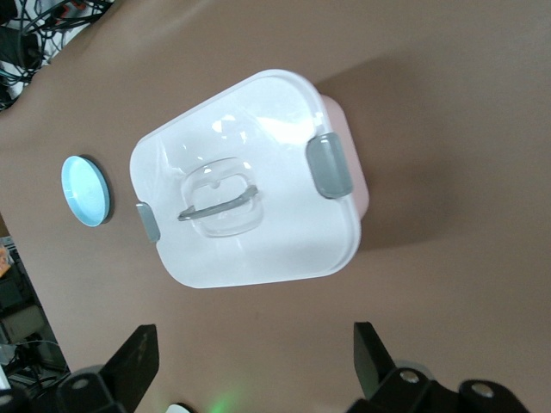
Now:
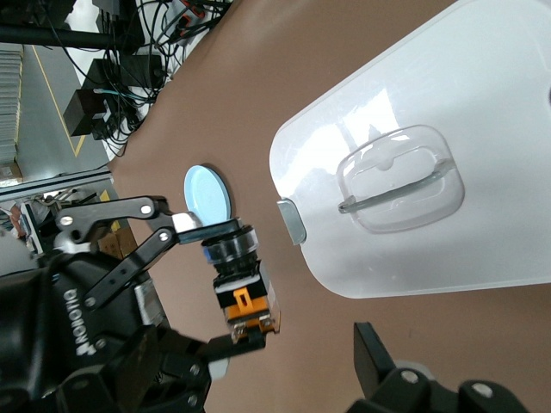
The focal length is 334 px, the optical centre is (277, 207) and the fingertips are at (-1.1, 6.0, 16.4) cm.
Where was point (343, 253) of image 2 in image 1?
[188, 251]
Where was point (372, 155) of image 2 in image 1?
[206, 175]
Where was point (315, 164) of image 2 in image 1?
[166, 176]
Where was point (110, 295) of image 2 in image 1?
out of view
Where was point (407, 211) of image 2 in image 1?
[230, 221]
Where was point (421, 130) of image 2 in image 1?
[237, 161]
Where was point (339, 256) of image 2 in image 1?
[185, 254]
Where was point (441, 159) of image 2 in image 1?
[249, 185]
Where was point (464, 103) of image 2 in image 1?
[261, 147]
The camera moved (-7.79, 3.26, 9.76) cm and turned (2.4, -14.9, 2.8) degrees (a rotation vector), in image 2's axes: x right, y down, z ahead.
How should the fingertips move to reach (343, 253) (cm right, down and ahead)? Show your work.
In image 1: (188, 251)
Lens distortion: small
Corrected for the turn = (188, 251) rotated by (-2.4, 14.9, -2.8) degrees = (279, 266)
Parallax in x = 279 - 343 = -64 px
Pixels from centre = 279 - 277 = 2 px
Depth = (focal length * move right - pixels from centre * move ahead) / parallax = (334 * (-7.79) - 2 * 9.76) / (-64) = (-2601.86 - 19.52) / (-64) = -2621.38 / (-64) = 41.0 cm
Right of the camera = (x - centre x) * depth / focal length = (343 - 277) * 41.0 / 334 = 8.1 cm
Down from the camera = (y - centre y) * depth / focal length = (253 - 207) * 41.0 / 334 = 5.6 cm
Offset = (right, down, depth) - fingertips = (8.1, 5.6, 41.0) - (-1.1, 6.0, 16.4) = (9.2, -0.4, 24.6) cm
Between the fingers? no
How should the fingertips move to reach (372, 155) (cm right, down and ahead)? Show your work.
In image 1: (206, 175)
Lens distortion: small
Corrected for the turn = (206, 175) rotated by (-2.4, 14.9, -2.8) degrees = (293, 191)
Parallax in x = 293 - 372 = -79 px
Pixels from centre = 293 - 277 = 16 px
Depth = (focal length * move right - pixels from centre * move ahead) / parallax = (334 * (-7.79) - 16 * 9.76) / (-79) = (-2601.86 - 156.16) / (-79) = -2758.02 / (-79) = 34.9 cm
Right of the camera = (x - centre x) * depth / focal length = (372 - 277) * 34.9 / 334 = 9.9 cm
Down from the camera = (y - centre y) * depth / focal length = (155 - 207) * 34.9 / 334 = -5.4 cm
Offset = (right, down, depth) - fingertips = (9.9, -5.4, 34.9) - (-1.1, 6.0, 16.4) = (11.0, -11.4, 18.5) cm
Between the fingers? no
